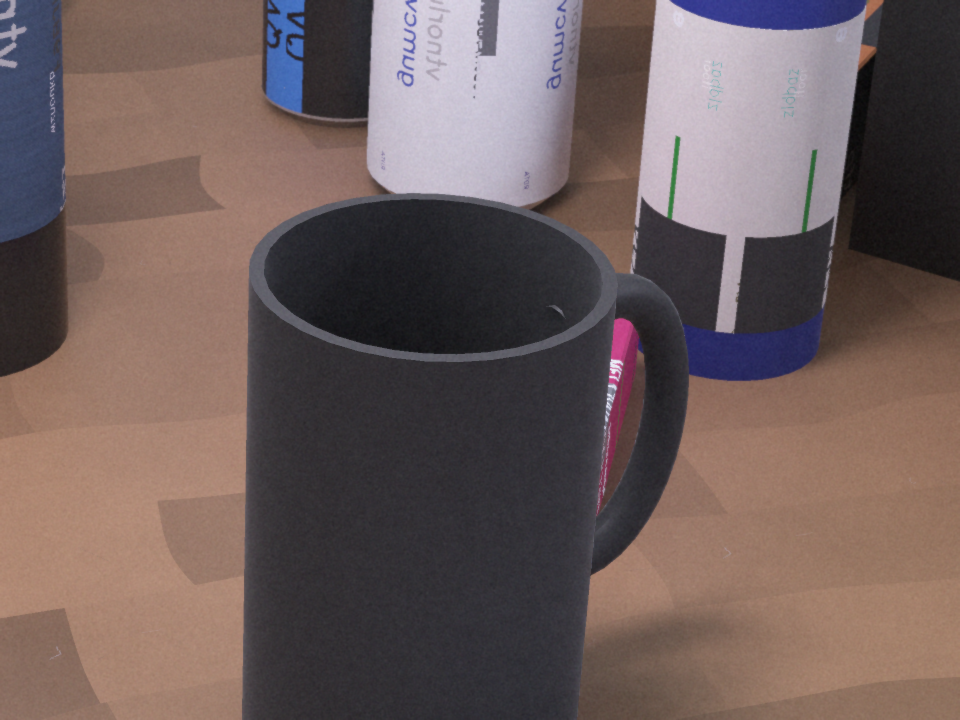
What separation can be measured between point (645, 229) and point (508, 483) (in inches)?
8.66

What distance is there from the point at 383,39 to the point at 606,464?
18.5cm

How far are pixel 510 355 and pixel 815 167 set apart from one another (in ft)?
0.73

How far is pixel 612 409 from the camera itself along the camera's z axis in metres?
0.64

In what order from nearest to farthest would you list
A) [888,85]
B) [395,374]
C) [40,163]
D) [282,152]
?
[395,374] → [40,163] → [888,85] → [282,152]

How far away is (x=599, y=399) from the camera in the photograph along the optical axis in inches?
19.95

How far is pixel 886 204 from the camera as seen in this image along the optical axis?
0.77 m

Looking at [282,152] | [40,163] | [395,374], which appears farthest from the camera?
[282,152]

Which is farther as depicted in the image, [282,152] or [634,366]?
[282,152]

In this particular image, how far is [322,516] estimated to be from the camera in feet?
1.64

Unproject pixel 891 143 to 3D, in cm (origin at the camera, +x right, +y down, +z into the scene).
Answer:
(12.3, -6.5, 76.0)

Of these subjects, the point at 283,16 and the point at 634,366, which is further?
the point at 283,16

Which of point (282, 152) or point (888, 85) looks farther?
point (282, 152)

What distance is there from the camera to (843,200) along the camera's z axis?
813 mm

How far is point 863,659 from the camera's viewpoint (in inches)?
23.29

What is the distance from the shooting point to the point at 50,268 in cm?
68.3

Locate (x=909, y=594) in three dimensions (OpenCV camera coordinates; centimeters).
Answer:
(10.4, 5.7, 61.6)

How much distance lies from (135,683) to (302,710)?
0.192ft

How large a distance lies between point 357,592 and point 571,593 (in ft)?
0.15

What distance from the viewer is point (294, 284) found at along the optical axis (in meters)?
0.53

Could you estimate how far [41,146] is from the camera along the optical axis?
2.175 feet

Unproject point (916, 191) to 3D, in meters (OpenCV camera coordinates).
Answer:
(0.130, -0.050, 0.762)
